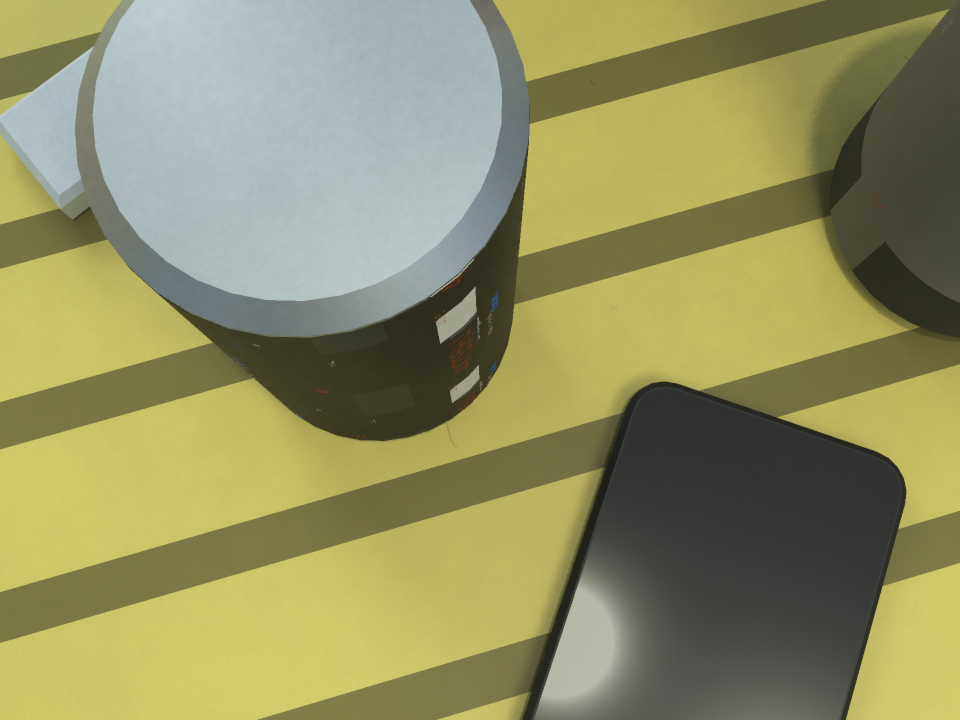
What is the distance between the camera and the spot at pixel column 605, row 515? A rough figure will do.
26 centimeters
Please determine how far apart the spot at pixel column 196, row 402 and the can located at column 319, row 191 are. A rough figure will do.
13 centimeters
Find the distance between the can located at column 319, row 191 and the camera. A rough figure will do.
15 centimeters
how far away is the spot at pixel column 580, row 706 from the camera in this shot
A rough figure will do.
25 centimeters
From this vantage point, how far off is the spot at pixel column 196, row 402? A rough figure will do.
27 centimeters
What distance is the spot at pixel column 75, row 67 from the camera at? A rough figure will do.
28 centimeters
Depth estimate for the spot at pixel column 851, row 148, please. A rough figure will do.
26 centimeters
